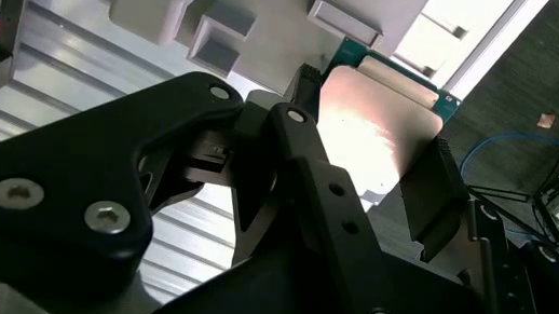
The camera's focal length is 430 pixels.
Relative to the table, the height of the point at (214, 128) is 24.4 cm.
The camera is 33.1 cm above the table.
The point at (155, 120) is 25.5 cm above the table.
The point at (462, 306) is 27.6 cm above the table.
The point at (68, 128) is 26.8 cm above the table.
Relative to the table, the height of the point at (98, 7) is 0.0 cm.
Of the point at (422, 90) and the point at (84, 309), the point at (422, 90) is lower.
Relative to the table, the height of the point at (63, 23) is 0.0 cm.
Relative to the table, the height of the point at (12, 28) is 1.7 cm.
